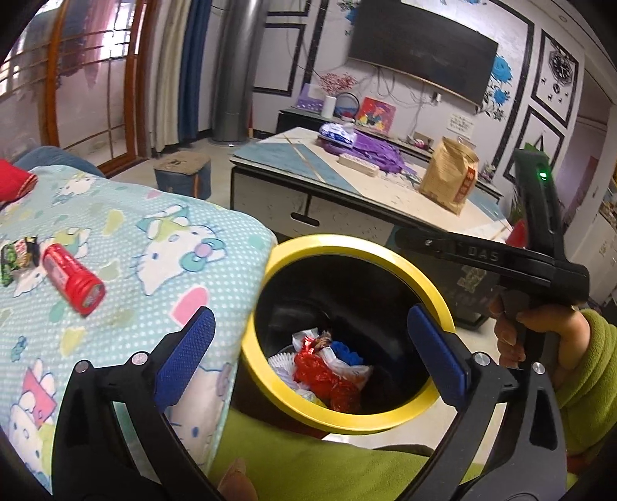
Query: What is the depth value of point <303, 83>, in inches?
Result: 74.6
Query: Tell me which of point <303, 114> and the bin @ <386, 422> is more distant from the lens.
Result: point <303, 114>
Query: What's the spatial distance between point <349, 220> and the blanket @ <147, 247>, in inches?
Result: 25.5
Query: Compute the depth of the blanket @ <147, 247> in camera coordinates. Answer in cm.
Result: 18.9
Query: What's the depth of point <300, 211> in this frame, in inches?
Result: 32.0
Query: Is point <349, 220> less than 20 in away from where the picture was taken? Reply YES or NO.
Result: NO
